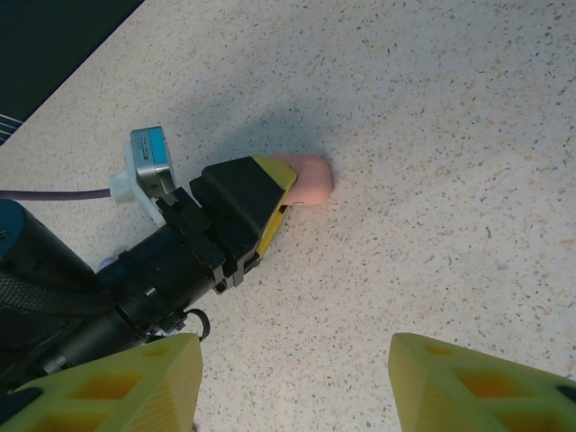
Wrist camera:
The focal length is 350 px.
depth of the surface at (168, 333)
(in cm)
22.5 centimetres
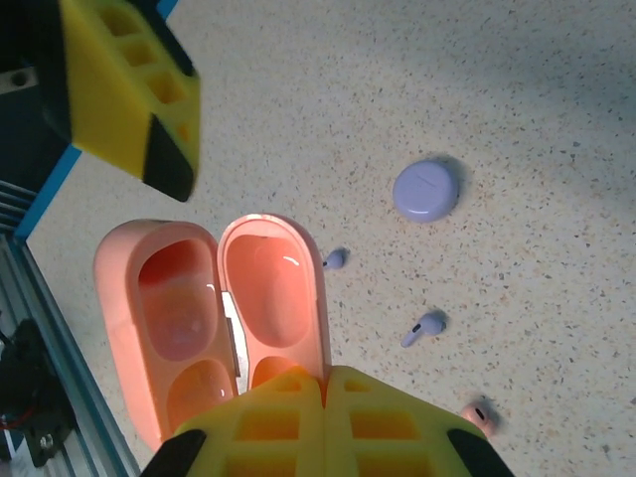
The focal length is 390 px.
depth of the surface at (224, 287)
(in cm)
9.7 centimetres
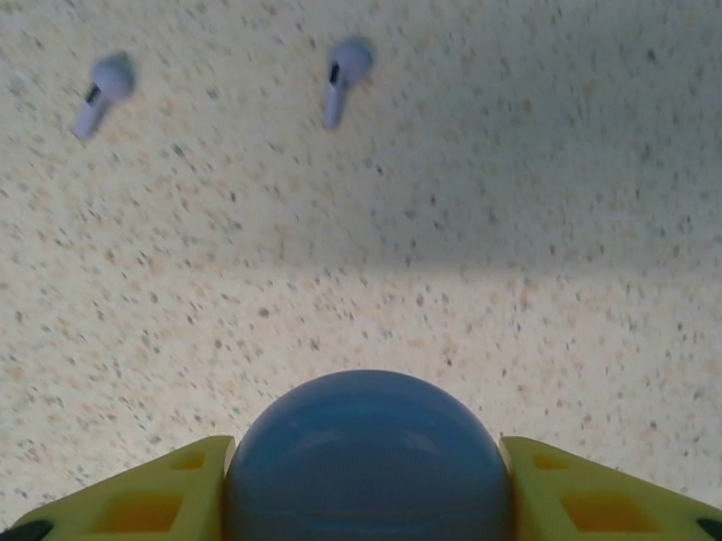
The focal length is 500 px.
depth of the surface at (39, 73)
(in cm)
20.4 centimetres
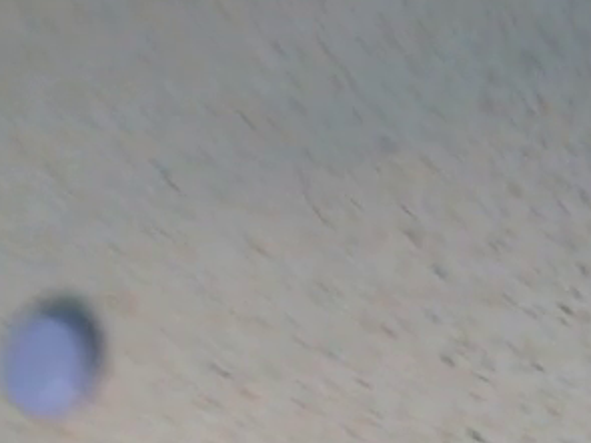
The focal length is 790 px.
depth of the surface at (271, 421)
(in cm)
32.3 centimetres
